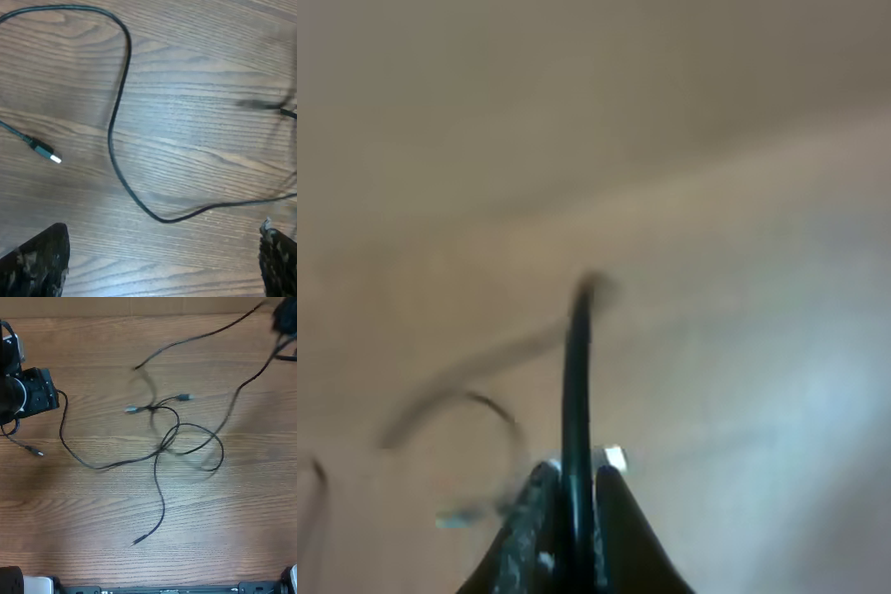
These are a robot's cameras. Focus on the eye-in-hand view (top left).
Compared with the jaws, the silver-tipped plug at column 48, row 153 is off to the left.
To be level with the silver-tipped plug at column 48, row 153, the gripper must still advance 8.3in.
